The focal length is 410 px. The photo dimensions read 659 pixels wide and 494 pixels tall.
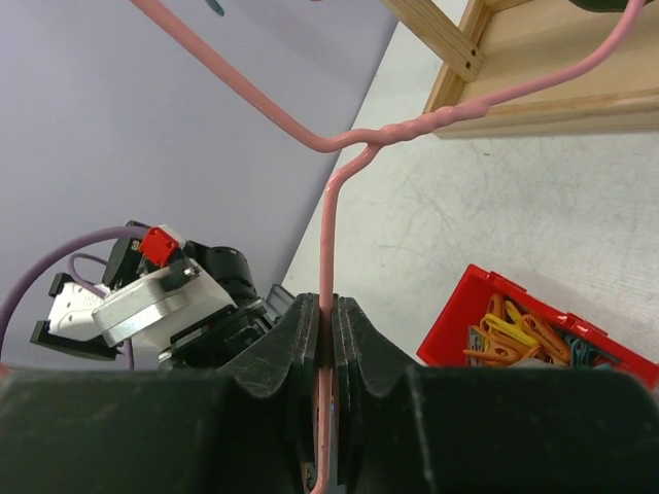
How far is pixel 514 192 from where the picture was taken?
0.518m

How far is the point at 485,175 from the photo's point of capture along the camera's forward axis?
0.563 metres

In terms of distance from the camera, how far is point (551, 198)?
0.475 metres

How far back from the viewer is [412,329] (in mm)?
574

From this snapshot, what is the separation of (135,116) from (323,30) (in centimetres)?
41.2

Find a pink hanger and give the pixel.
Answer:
(332, 221)

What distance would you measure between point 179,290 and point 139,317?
0.026 m

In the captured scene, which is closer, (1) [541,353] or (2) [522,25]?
(1) [541,353]

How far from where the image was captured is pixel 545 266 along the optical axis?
453 millimetres

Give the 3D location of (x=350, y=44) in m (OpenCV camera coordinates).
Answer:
(0.049, -0.430, 0.863)

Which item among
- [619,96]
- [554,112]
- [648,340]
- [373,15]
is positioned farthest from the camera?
[373,15]

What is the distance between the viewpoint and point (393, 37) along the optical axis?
2.916 feet

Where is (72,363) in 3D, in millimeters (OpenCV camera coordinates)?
(-474, 220, 745)

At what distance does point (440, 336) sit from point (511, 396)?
439 millimetres

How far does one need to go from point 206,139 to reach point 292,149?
0.592 ft

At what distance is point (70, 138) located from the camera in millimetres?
663

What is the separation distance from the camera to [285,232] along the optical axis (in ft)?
2.948

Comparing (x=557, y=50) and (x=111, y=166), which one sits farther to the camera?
(x=111, y=166)
